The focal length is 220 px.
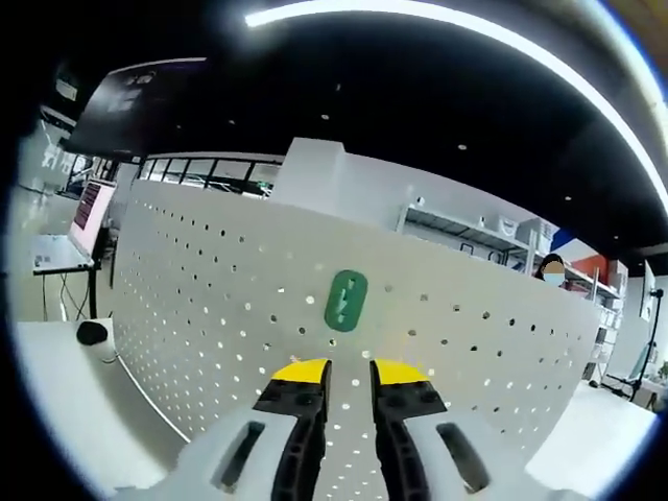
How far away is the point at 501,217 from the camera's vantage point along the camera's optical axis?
6.575 ft

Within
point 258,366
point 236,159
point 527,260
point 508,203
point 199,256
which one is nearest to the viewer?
point 258,366

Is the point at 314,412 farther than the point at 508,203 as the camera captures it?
No

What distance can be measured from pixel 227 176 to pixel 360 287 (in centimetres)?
464.0

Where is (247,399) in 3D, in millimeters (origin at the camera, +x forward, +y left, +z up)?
(165, 93, -138)

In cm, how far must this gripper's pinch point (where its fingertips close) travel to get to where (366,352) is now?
2.6

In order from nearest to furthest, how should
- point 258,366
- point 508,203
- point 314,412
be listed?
point 314,412
point 258,366
point 508,203

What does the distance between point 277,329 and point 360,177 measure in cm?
278.2

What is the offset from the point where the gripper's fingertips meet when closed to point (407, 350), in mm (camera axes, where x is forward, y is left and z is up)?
(16, -33, -12)

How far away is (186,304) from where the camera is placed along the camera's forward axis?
187 mm

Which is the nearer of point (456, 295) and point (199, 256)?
point (456, 295)

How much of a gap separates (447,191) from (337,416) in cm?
290.4

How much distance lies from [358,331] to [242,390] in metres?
0.132

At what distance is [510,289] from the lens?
0.431ft

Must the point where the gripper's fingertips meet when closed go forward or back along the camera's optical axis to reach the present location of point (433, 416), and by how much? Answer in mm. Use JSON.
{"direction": "back", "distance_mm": 74}

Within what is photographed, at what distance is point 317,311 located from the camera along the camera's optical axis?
158 millimetres

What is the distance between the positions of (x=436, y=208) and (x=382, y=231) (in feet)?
8.828

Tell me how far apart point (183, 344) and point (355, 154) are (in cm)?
301.1

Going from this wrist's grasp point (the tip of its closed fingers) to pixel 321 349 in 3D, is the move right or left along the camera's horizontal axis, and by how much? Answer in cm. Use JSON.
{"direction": "left", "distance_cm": 2.9}

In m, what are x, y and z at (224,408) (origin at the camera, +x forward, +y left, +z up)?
(0.169, 0.129, -0.164)

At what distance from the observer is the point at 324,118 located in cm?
232.9

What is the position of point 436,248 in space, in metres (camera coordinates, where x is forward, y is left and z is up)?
(0.146, -0.064, 0.005)

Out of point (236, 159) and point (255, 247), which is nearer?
point (255, 247)

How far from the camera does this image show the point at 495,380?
126 mm

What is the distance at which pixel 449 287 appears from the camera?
0.465 ft

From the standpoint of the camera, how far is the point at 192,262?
18.8cm

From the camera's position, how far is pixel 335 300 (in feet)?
0.510
